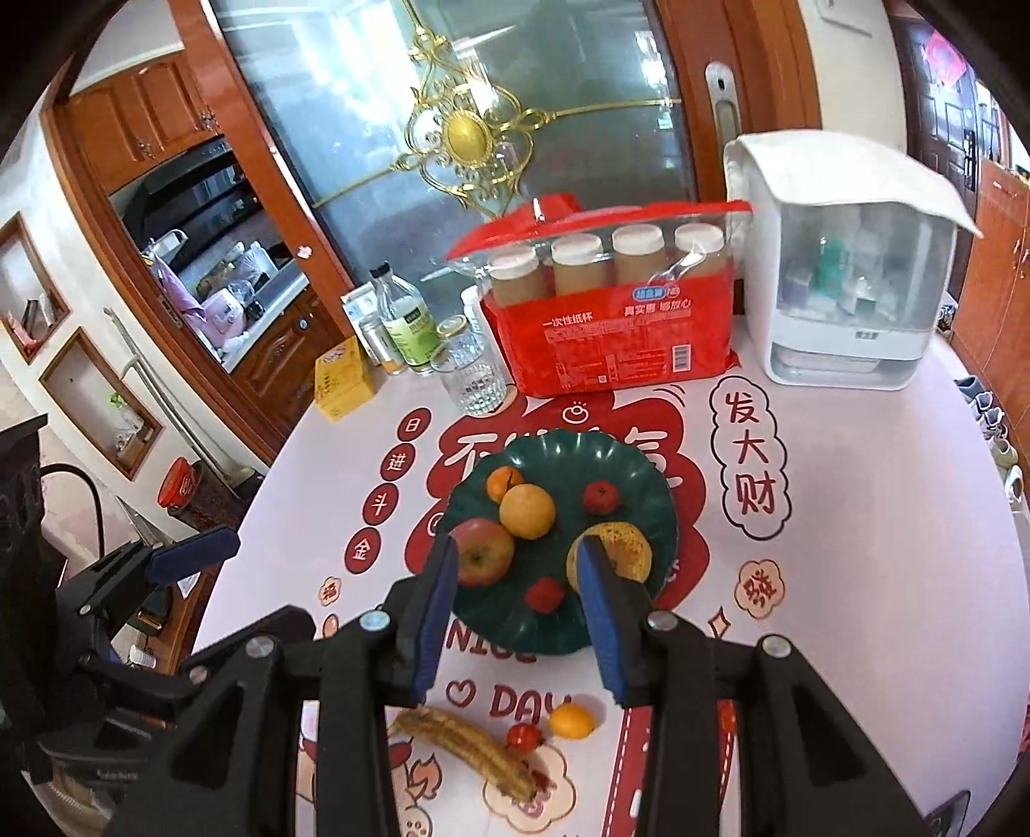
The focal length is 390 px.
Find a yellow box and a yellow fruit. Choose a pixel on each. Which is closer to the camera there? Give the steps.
Yellow box: pixel (345, 387), depth ≈ 62.0 cm
Yellow fruit: pixel (527, 507), depth ≈ 36.0 cm
Compare the depths: 36.0 < 62.0
Closer: yellow fruit
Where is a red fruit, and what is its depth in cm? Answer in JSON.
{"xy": [545, 594], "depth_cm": 32.0}
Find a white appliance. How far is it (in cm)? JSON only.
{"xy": [810, 300], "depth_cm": 31.4}
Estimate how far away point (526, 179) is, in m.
0.467
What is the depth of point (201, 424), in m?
1.222
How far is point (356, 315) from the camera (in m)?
0.649
